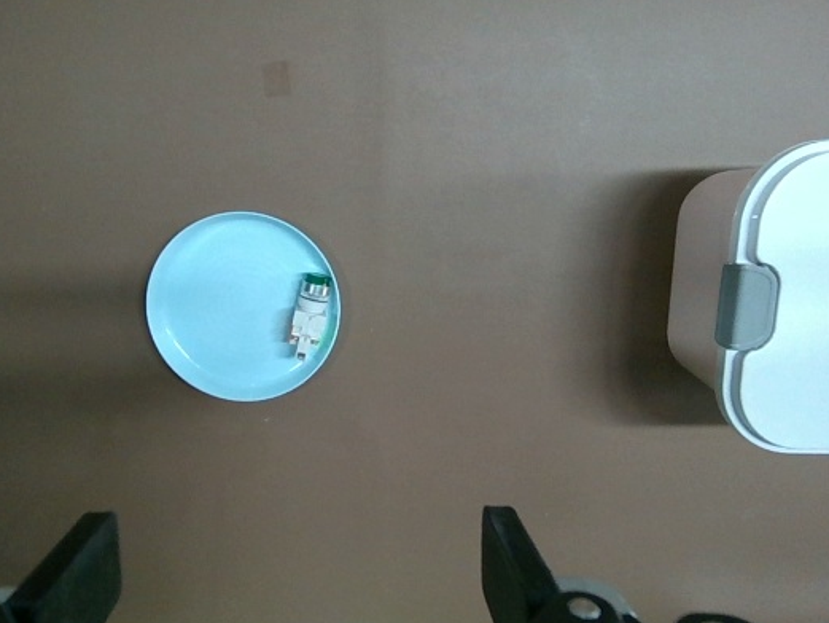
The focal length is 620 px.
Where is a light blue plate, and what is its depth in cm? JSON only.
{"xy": [221, 290], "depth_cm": 59.9}
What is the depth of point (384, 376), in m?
0.619
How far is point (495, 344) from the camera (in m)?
0.614
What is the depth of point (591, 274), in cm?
60.1
